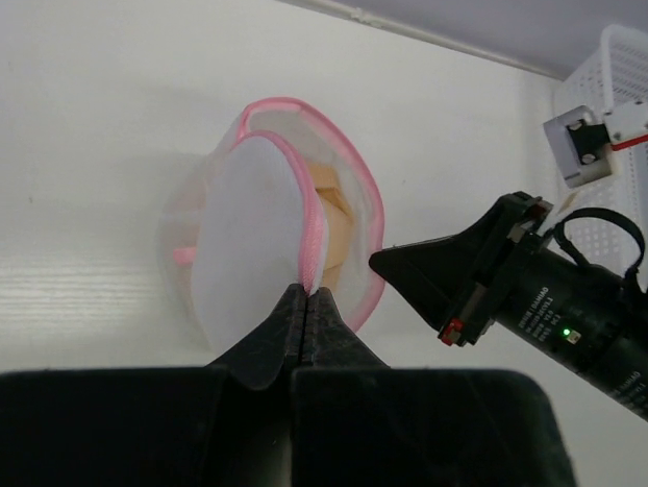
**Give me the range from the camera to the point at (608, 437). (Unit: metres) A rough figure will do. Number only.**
0.55

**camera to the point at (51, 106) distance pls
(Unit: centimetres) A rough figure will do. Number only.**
34

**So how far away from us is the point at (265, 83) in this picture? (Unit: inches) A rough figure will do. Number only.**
17

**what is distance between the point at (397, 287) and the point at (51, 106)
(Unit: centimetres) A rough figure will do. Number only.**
32

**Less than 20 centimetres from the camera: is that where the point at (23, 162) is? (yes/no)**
no

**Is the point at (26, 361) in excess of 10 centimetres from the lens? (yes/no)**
yes

